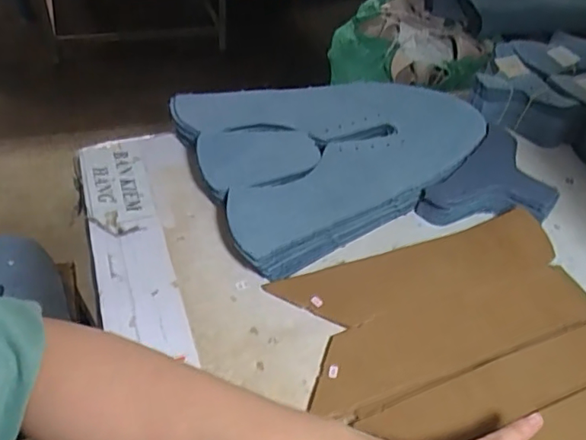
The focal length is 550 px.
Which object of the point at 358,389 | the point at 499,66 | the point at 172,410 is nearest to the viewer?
the point at 172,410

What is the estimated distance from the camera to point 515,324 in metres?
0.398

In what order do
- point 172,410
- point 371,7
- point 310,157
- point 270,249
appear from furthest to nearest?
point 371,7, point 310,157, point 270,249, point 172,410

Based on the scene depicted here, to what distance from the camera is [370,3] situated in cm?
125.3

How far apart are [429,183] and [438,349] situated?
162 mm

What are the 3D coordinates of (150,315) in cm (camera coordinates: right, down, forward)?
(-10.2, 6.8, 39.0)

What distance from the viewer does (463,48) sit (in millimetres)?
1161

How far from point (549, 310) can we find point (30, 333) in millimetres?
357

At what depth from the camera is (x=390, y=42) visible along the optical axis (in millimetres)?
1163

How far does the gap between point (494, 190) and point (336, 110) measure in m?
0.168

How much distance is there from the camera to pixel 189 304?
40.3 centimetres

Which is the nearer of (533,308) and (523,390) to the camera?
(523,390)

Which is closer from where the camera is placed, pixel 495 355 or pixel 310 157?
pixel 495 355

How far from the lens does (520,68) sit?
1.957 feet

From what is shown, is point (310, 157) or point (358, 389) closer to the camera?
point (358, 389)

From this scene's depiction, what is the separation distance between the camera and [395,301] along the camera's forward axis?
1.341 ft

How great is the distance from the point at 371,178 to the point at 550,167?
20.6 cm

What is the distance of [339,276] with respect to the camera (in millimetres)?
426

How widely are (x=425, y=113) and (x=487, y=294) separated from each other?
22.4 centimetres

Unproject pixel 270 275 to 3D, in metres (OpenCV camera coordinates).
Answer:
(-0.017, 0.042, 0.421)

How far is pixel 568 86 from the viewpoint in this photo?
576 mm

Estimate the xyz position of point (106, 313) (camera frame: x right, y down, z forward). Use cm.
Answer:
(-13.4, 6.7, 39.4)

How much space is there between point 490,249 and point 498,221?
0.037 metres
